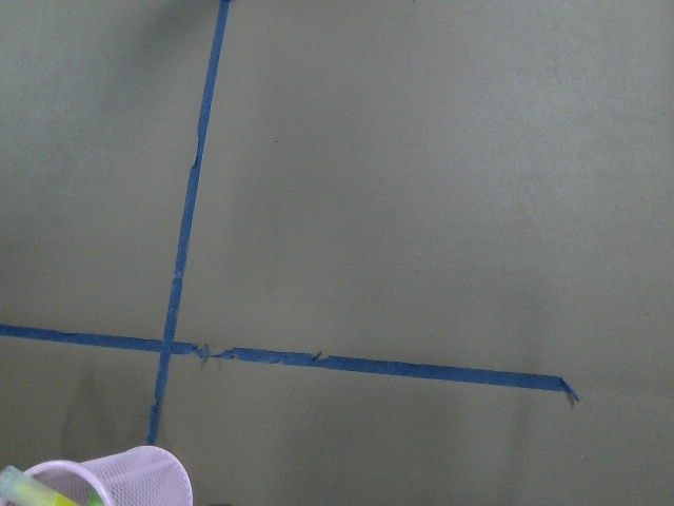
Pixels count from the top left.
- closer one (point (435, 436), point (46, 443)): point (435, 436)
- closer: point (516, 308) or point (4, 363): point (516, 308)
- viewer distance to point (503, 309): 357 mm
